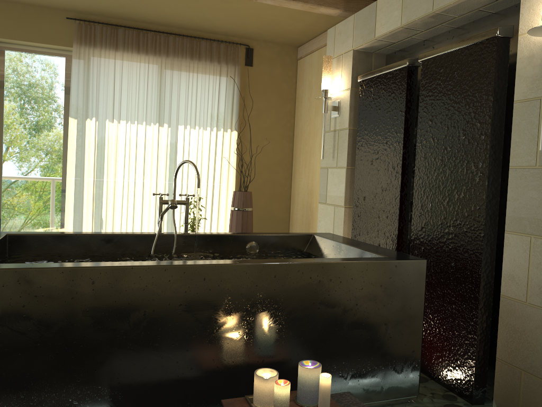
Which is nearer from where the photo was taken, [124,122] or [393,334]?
[393,334]

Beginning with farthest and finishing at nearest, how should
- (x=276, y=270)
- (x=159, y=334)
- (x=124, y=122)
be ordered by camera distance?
(x=124, y=122), (x=276, y=270), (x=159, y=334)

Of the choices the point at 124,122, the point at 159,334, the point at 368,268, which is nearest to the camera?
the point at 159,334

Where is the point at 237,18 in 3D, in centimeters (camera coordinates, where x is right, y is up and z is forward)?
(-33, 174, 458)

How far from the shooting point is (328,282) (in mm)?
2193

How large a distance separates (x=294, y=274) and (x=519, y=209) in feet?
3.58

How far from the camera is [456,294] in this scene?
2566mm

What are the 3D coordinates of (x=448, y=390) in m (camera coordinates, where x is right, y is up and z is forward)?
(0.97, -1.06, 2.56)

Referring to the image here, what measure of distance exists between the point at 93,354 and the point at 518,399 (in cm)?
189

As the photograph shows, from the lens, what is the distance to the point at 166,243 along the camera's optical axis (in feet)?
9.47

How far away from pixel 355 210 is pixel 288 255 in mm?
834

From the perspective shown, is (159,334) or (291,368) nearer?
(159,334)

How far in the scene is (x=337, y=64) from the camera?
389 centimetres

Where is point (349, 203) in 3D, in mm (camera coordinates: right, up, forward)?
(624, -59, 3729)

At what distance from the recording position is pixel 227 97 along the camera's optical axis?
519 cm

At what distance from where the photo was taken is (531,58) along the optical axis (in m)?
2.15

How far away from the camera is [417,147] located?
2.92 meters

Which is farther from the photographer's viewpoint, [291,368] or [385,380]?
[385,380]

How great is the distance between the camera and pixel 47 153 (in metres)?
4.78

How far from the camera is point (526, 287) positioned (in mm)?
2133

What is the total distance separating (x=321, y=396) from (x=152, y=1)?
3.74 metres

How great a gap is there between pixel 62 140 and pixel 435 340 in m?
4.00

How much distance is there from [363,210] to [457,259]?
3.26 feet
